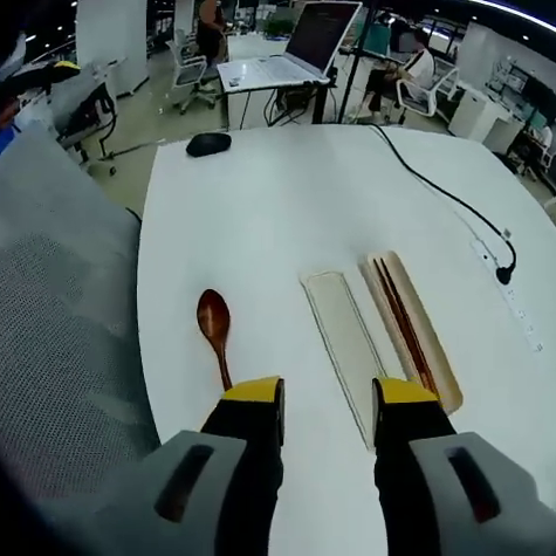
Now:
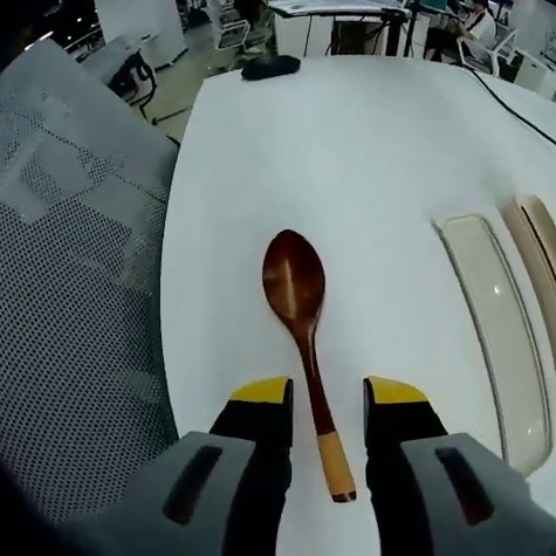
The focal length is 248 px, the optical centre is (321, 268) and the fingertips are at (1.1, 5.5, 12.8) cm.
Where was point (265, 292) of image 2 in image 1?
[198, 323]
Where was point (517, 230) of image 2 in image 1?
[369, 279]
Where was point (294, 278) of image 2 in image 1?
[212, 315]
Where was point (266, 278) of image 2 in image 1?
[199, 316]
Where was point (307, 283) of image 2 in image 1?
[220, 319]
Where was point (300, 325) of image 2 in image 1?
[216, 342]
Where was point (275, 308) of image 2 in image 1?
[204, 332]
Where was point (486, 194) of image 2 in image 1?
[349, 253]
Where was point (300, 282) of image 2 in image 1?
[216, 318]
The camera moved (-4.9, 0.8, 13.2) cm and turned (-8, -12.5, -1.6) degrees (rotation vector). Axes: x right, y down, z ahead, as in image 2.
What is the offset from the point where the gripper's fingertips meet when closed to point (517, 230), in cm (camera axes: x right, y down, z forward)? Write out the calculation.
Match in image 1: (369, 279)
Lens distortion: too large to triangulate
Estimated depth ≈ 17.6 cm
Right of the camera ≈ 18.3 cm
Down from the camera ≈ -3.6 cm
From the fingertips = (right, down, depth) - fingertips = (18.3, -3.6, 17.6) - (1.1, 5.5, 12.8) = (17.2, -9.1, 4.8) cm
Is that point where the fingertips would close? no
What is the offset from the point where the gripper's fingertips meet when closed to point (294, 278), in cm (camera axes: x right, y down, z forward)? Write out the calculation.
Match in image 1: (212, 315)
Lens distortion: too large to triangulate
Estimated depth ≈ 15.4 cm
Right of the camera = (x - centre x) * depth / focal length = (294 - 321) * 15.4 / 248 = -1.7 cm
Down from the camera = (y - centre y) * depth / focal length = (278 - 268) * 15.4 / 248 = 0.6 cm
From the fingertips = (right, down, depth) - fingertips = (-1.7, 0.6, 15.4) - (1.1, 5.5, 12.8) = (-2.8, -4.9, 2.6) cm
Is that point where the fingertips would close? no
